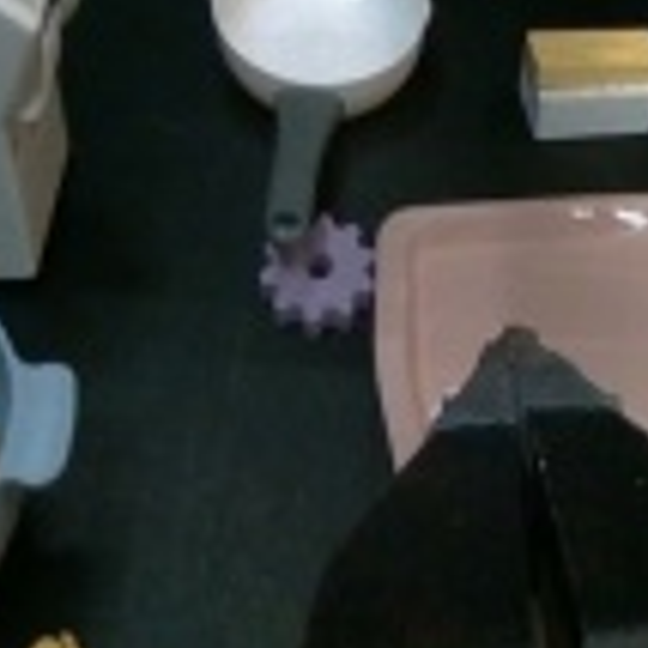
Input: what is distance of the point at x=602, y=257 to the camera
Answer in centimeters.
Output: 45.2
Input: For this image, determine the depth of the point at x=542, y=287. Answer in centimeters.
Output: 44.3
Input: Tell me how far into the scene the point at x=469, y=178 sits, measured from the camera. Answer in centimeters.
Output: 48.9
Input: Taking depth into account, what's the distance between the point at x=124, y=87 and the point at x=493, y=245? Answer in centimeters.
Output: 20.9
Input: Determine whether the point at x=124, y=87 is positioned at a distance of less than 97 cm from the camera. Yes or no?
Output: Yes
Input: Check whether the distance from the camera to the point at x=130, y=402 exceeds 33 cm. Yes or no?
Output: Yes
